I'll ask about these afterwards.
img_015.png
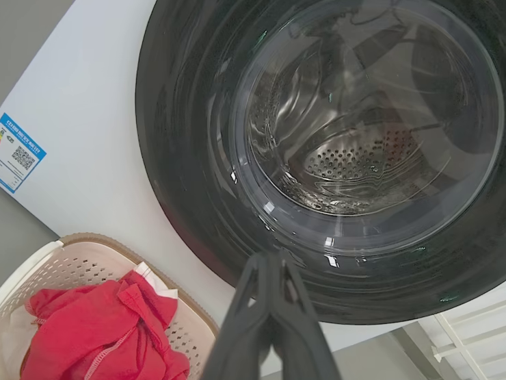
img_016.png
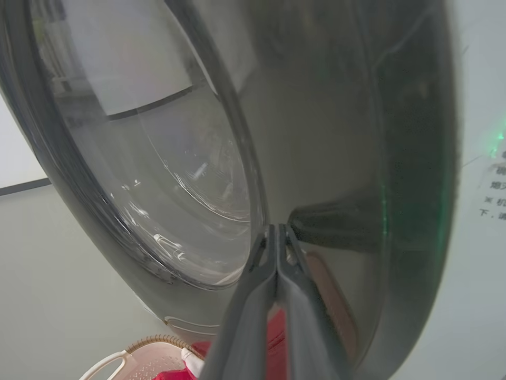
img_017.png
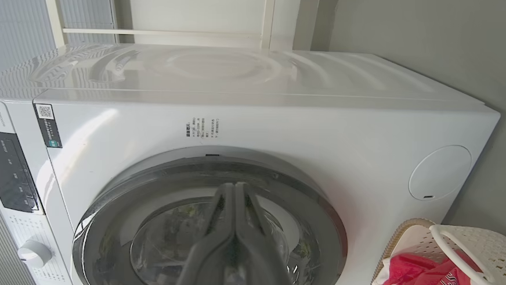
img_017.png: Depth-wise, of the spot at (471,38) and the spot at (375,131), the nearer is the spot at (375,131).
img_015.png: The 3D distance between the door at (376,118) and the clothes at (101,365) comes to 38.4 cm.
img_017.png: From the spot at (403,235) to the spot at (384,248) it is 7.6 cm.
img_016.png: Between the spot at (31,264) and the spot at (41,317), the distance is 29.8 cm.
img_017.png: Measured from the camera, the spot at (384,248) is 52.6 cm away.
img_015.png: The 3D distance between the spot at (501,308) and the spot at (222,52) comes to 125.6 cm.
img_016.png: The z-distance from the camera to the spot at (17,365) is 54.9 cm.
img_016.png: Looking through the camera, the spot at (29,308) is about 69.7 cm away.
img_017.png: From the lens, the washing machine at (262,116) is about 37.6 cm away.
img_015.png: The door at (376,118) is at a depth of 36.3 cm.
